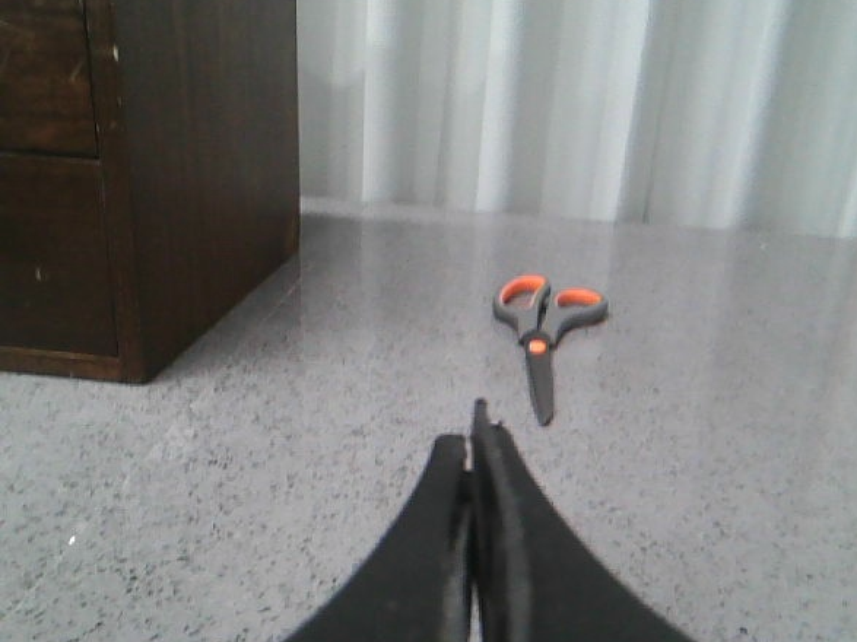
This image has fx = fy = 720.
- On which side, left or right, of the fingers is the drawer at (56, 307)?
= left
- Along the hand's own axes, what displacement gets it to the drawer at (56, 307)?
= left: 20.0 cm, down: 5.9 cm and forward: 22.4 cm
